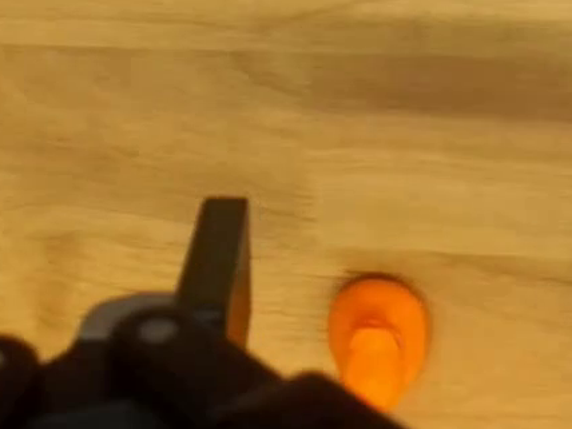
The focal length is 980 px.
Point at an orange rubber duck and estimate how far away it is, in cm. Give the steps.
Location: (380, 322)
Edge pixels: (333, 301), (420, 370)
Size in pixels = sqrt((420 - 333)**2 + (370 - 301)**2) = 111 px
Actual size ~ 4.1 cm
Depth = focal length * actual size / size in pixels = 980 * 4.1 / 111 = 36.2 cm
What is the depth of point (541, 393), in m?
0.383
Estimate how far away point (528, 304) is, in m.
0.371
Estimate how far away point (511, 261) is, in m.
0.366
